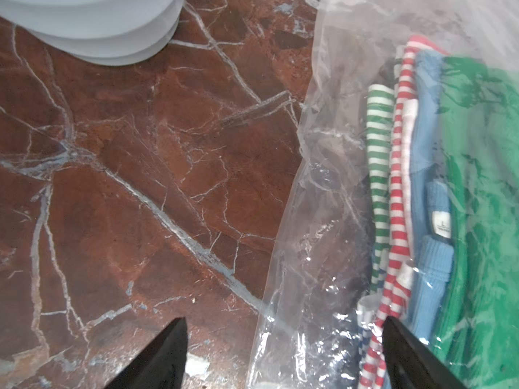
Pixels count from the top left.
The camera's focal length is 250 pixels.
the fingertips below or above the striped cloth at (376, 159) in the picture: below
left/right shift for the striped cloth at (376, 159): 3 inches to the right
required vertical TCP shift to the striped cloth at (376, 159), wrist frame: 1 inch up
